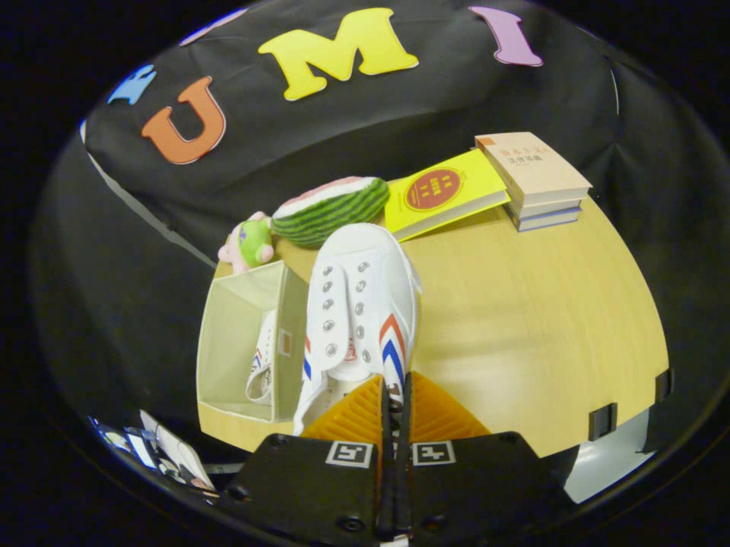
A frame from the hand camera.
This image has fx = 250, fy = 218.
Looking through the camera, pixel (x=501, y=359) is about 5.7 in away.
Pixel (x=271, y=152) is more remote from the camera than pixel (x=501, y=248) by 6.9 in.
The z-distance from the camera to pixel (x=538, y=284) is 6.4 in.
Measured from the camera, the farther of pixel (x=557, y=283) and pixel (x=299, y=174) is pixel (x=299, y=174).
